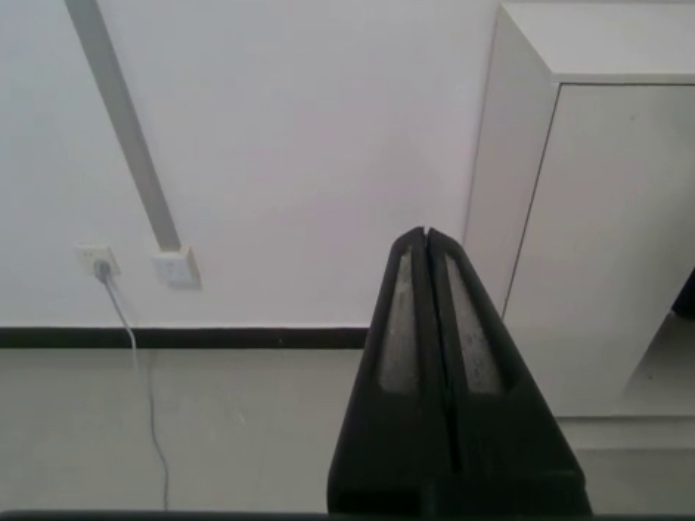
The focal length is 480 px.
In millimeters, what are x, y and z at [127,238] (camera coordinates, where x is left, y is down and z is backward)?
(404, -41, -931)

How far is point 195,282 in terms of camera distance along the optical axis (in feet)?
3.256

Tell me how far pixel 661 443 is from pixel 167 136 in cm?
107.1

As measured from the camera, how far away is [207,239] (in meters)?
0.920

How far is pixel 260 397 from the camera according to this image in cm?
103.9

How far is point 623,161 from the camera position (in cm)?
46.8

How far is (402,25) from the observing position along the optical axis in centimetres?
65.5

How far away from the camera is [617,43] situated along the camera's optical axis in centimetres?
46.4

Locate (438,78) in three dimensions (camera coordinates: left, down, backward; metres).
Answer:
(-0.133, -0.263, -0.697)

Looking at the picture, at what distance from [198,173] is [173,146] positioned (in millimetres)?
56

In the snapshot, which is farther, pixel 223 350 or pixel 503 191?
pixel 223 350

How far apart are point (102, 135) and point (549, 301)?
0.709 metres

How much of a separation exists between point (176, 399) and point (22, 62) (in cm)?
66.5

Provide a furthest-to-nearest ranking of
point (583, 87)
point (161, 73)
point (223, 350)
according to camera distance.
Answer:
point (223, 350) → point (161, 73) → point (583, 87)

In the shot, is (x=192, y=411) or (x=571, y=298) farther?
(x=192, y=411)

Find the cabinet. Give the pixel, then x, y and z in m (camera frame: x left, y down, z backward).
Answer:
[624, 216], at (-0.308, -0.049, -0.516)

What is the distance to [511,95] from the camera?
560mm

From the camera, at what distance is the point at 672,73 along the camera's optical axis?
0.408m
